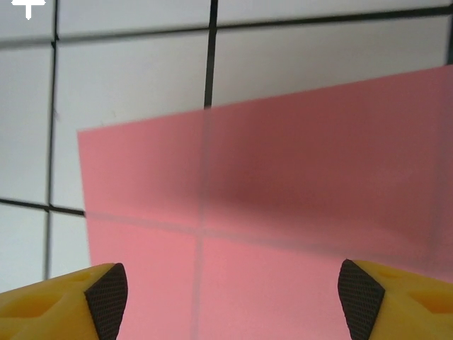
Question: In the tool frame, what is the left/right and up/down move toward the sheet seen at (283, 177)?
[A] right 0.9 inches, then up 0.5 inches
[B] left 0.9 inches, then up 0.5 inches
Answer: [A]

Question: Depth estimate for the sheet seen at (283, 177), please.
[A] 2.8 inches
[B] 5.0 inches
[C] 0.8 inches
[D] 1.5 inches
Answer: [B]

